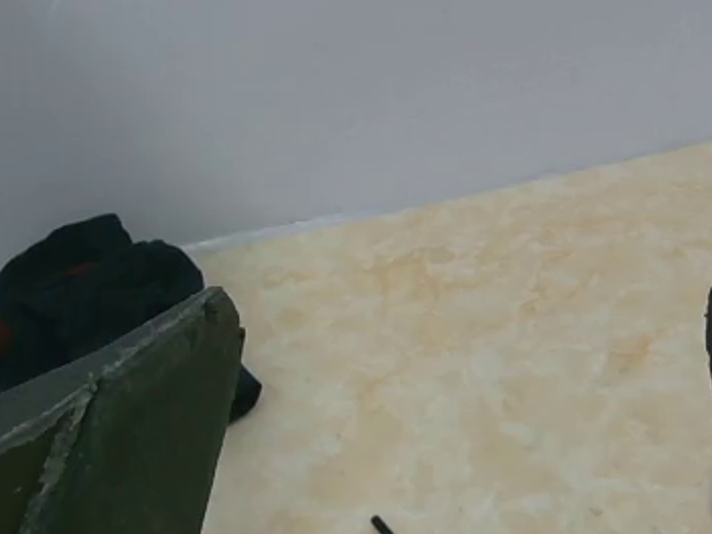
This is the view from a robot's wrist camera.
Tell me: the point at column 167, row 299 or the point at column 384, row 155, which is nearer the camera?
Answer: Looks like the point at column 167, row 299.
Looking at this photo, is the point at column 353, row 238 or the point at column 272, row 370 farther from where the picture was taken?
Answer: Probably the point at column 353, row 238.
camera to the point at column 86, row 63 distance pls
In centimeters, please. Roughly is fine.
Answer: Somewhere near 63 cm.
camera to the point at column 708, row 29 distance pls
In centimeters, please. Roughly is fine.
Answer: About 72 cm from the camera.
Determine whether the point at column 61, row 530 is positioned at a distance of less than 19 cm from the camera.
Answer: yes
